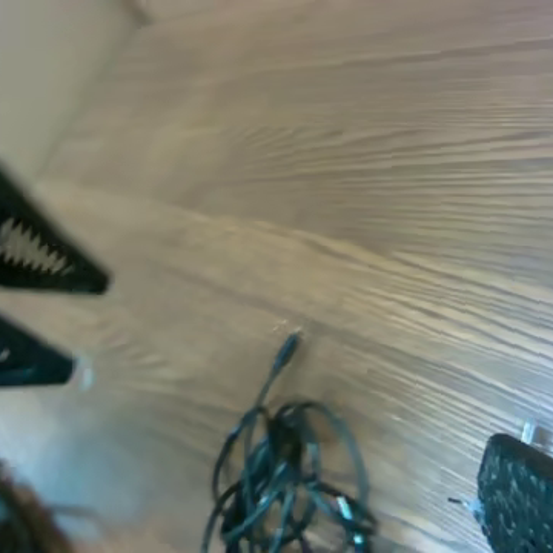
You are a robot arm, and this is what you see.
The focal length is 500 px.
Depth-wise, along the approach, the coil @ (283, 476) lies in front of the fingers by 18.9 cm.
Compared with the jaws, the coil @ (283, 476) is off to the right.
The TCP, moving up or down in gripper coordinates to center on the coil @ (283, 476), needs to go 20.6 cm down.
